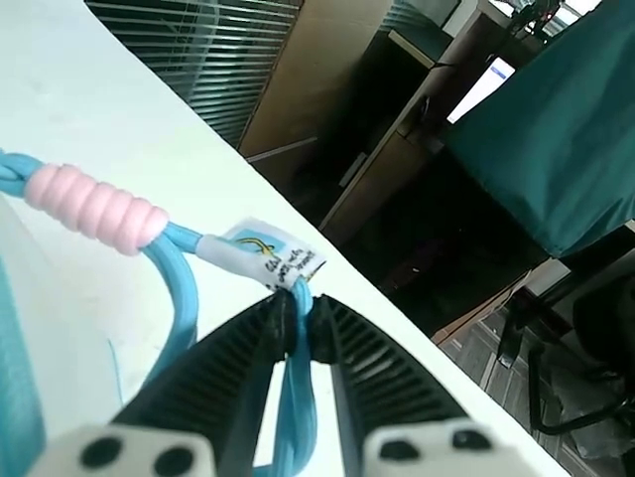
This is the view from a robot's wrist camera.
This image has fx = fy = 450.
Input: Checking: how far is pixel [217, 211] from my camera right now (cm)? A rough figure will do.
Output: The camera is 44 cm from pixel [217, 211].
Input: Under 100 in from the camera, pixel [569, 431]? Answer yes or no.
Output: yes
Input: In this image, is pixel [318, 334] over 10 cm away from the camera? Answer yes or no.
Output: yes
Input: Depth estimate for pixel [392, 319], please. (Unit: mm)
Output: It's about 470 mm away.
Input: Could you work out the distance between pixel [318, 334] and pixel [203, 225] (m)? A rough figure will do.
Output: Somewhere around 0.31 m.
